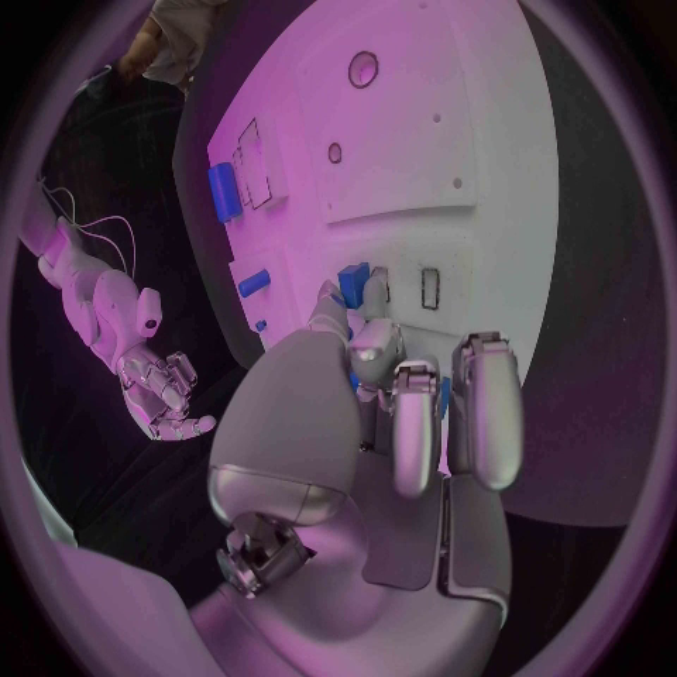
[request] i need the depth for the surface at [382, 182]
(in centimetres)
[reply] 10.4 cm
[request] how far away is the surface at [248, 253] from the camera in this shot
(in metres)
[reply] 0.224 m
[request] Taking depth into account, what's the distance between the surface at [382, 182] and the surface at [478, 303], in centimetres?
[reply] 8.7 cm
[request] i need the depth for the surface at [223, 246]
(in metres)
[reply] 0.270 m
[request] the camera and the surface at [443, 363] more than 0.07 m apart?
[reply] yes
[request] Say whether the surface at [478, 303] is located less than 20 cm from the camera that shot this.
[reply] yes
